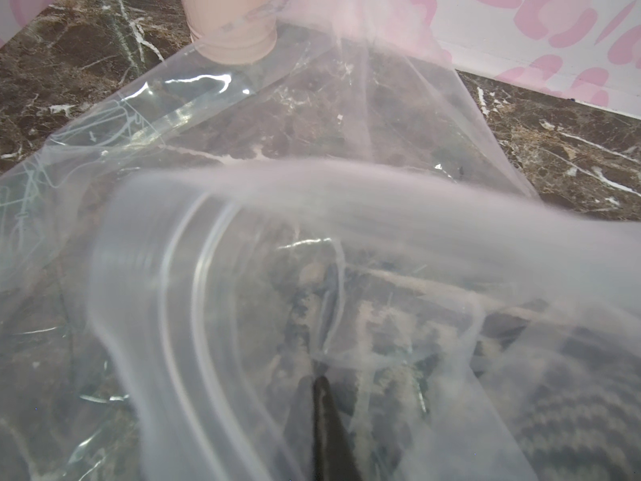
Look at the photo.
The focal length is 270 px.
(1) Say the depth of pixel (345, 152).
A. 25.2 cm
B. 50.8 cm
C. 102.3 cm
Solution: A.
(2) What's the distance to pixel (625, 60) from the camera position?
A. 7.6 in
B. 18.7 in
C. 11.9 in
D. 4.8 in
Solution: C.
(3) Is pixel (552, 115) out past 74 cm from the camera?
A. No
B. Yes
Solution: A.
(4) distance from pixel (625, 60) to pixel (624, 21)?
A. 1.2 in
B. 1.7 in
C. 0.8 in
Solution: B.
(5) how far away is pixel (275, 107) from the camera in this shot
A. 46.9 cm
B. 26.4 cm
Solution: B.
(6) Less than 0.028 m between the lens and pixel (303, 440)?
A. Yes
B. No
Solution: B.
